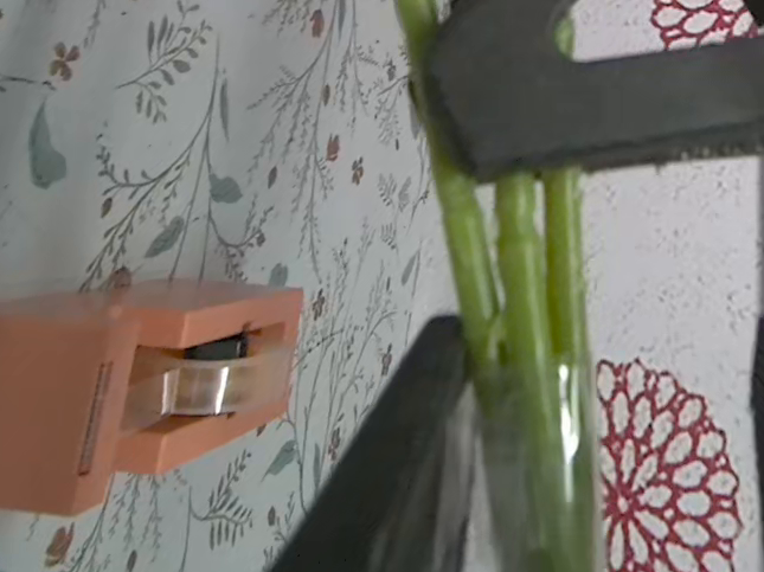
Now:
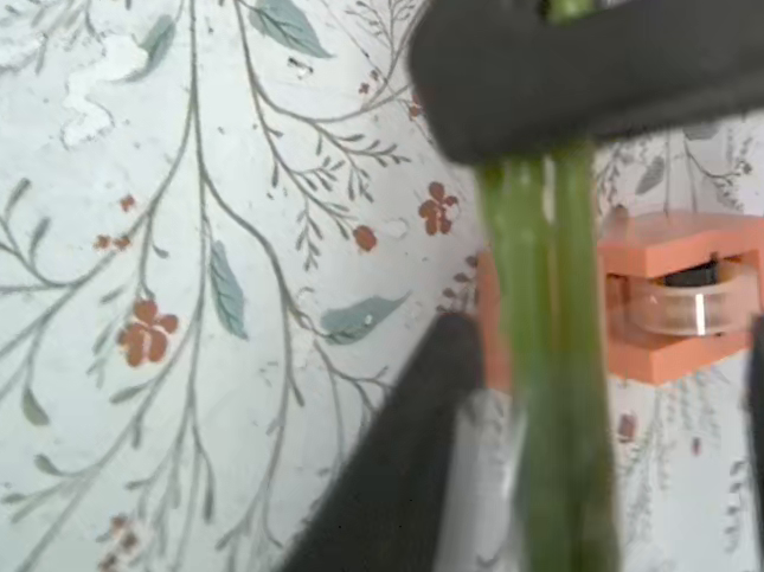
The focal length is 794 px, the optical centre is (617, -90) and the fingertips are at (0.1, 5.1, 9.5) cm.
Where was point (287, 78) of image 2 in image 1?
out of view
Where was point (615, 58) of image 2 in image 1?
[653, 100]
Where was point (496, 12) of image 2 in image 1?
[541, 38]
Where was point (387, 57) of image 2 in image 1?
out of view
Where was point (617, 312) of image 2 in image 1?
[134, 389]
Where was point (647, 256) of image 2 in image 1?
[184, 323]
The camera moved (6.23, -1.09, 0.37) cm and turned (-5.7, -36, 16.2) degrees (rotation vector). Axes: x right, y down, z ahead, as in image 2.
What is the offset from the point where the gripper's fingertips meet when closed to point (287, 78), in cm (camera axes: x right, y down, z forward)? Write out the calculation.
Match in image 1: out of view, so can't triangulate
Depth by eye ≈ 26.4 cm
Right of the camera ≈ -11.0 cm
Down from the camera ≈ 5.2 cm
Offset = (right, down, depth) − fingertips = (-11.0, 5.2, 26.4) − (0.1, 5.1, 9.5) = (-11.1, 0.1, 16.9) cm
Would closing now pinch that exact spot? no
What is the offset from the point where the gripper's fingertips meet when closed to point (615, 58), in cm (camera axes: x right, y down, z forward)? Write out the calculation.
Match in image 1: (653, 100)
Lens distortion: small
Corrected for the turn = (653, 100) rotated by (5.7, 36, -16.2) degrees = (1298, -48)
Shift in x = 1298 − 615 = 683 px
Pixels from centre = 1298 − 617 = 681 px
Depth = (focal length × move right − pixels from centre × move ahead) ÷ shift = (794 × 6.23 − 681 × 0.37) ÷ 683 = (4946.62 − 251.97) ÷ 683 = 4694.65 ÷ 683 = 6.9 cm
Right of the camera = (x − centre x) × depth ÷ focal length = (615 − 617) × 6.9 ÷ 794 = 0.0 cm
Down from the camera = (y − centre y) × depth ÷ focal length = (58 − (-90)) × 6.9 ÷ 794 = 1.3 cm
Offset = (right, down, depth) − fingertips = (0.0, 1.3, 6.9) − (0.1, 5.1, 9.5) = (-0.1, -3.8, -2.6) cm
Would closing now pinch that exact spot? no
